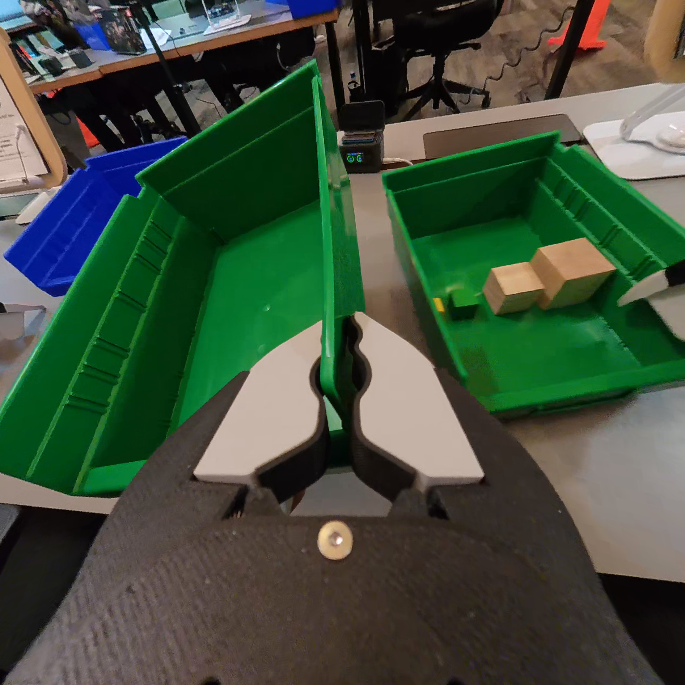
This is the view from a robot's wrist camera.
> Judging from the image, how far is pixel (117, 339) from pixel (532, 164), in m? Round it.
0.48 m
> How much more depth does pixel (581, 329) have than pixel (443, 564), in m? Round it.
0.27 m
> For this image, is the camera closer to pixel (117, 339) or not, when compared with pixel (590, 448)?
yes
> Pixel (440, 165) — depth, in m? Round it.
0.35 m
